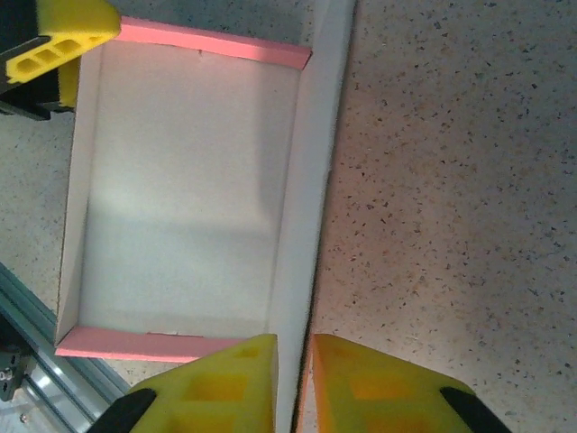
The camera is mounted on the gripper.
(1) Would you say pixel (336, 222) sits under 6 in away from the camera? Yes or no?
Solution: no
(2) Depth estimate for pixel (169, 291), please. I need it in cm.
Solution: It's about 23.0 cm away.
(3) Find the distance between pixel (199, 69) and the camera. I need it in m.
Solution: That's 0.215 m.
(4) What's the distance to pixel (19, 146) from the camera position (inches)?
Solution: Maybe 16.0 in.
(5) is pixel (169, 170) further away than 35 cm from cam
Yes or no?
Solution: no
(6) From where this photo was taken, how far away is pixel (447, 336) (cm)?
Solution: Approximately 19.9 cm.
